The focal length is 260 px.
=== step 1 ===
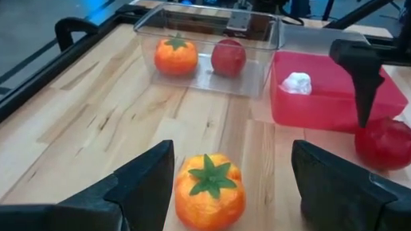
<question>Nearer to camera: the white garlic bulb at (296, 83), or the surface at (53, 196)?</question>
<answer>the surface at (53, 196)</answer>
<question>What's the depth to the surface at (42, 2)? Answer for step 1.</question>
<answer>304.6 cm</answer>
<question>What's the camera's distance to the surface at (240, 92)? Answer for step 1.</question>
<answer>45.1 cm</answer>
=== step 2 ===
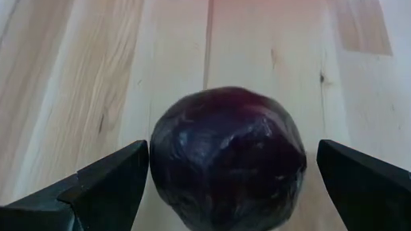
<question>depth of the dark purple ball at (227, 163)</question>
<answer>8.5 cm</answer>
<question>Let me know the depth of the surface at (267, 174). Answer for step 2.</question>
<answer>8.8 cm</answer>
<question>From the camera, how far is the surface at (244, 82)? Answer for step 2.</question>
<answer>15.9 cm</answer>
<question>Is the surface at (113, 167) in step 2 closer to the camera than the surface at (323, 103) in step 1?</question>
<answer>yes</answer>
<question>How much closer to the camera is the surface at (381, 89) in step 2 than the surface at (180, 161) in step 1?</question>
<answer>17.8 cm</answer>
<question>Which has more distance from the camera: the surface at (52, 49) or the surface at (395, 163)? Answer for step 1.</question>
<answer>the surface at (52, 49)</answer>
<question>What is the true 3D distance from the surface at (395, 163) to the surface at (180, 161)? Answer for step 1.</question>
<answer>27.0 cm</answer>
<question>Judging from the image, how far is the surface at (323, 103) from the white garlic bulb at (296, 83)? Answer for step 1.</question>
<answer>6.0 cm</answer>
